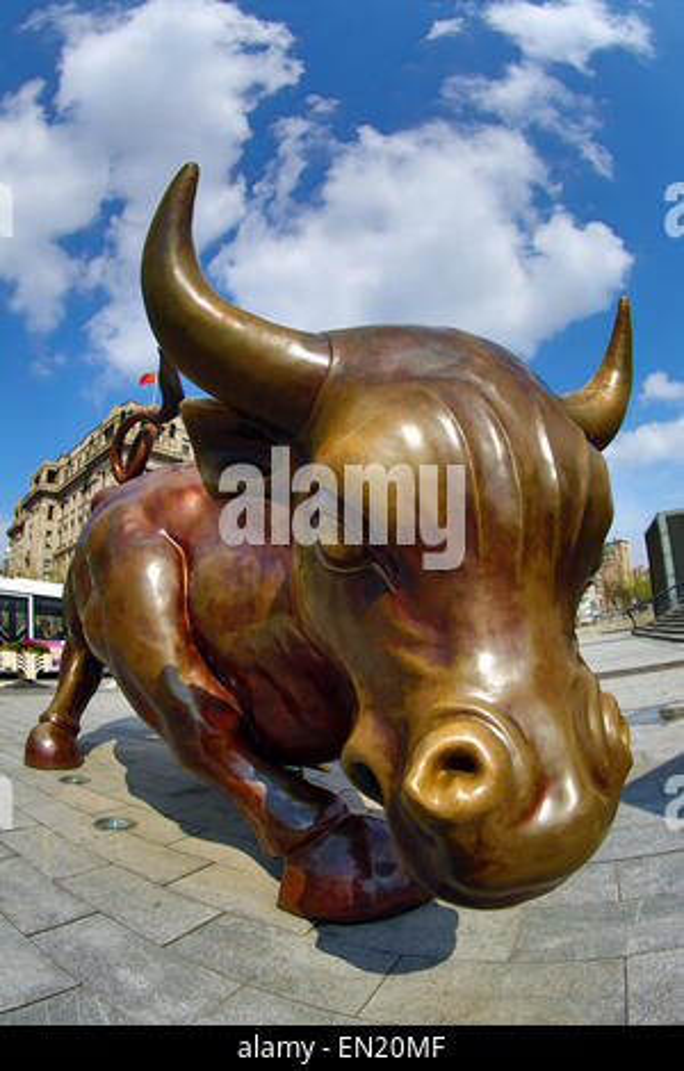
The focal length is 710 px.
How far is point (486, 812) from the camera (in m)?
1.17
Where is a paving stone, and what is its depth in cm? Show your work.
Position in the image: (500, 994)
Edge pixels: (372, 996), (623, 992)
Apparent span = √((623 − 372)² + (996 − 992)²) = 251 px
Real span ≈ 50.0 cm
Distance from the camera = focal length × real span ÷ apparent span = 710 × 50.0 ÷ 251 = 141.4 cm
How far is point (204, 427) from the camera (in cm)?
188.4
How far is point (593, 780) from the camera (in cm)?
126.9
